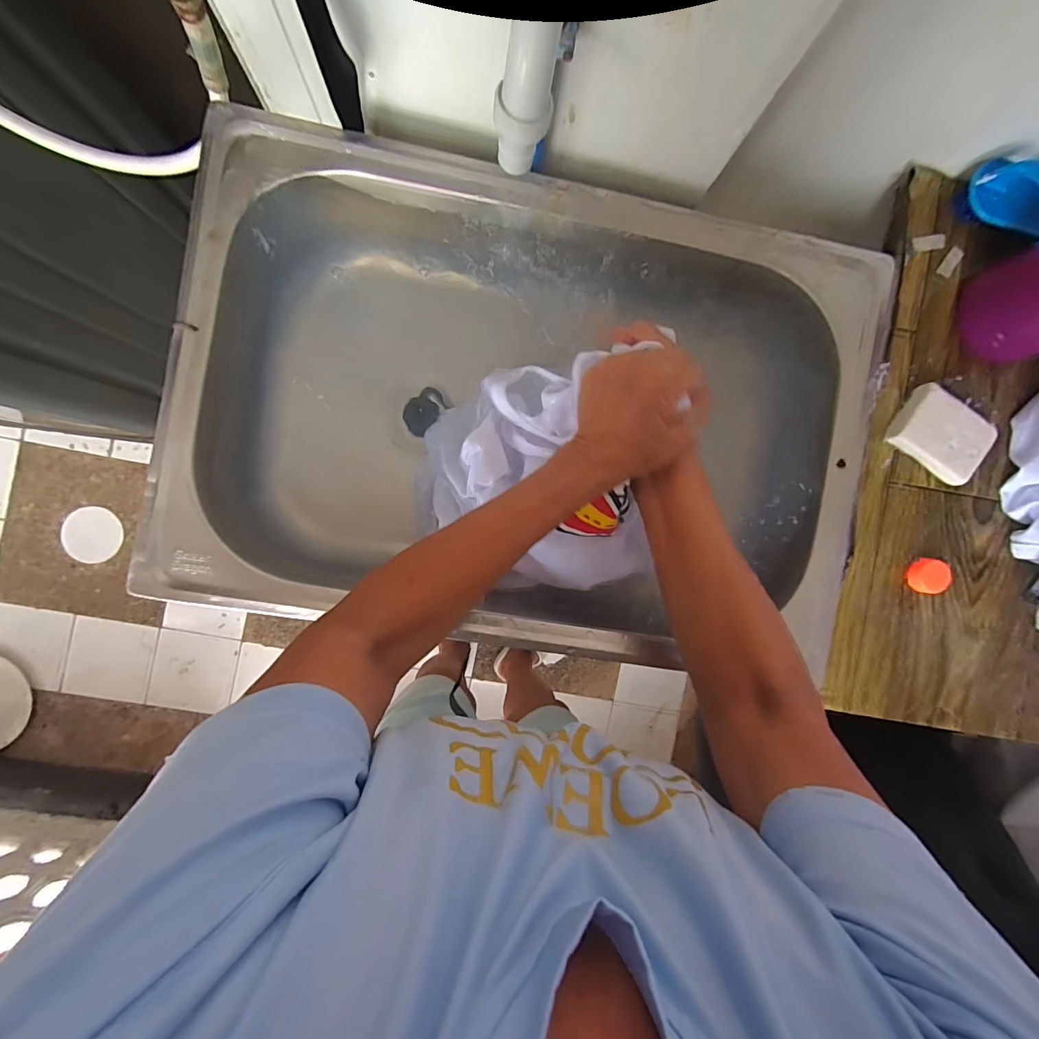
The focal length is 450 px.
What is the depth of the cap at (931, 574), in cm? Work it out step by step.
Edges: (904, 576), (953, 577)
Actual span ≈ 4.6 cm
Span in pixels = √((953 - 904)² + (577 - 576)²) = 49 px
Depth = focal length · actual span / span in pixels = 450 · 4.6 / 49 = 42.2 cm
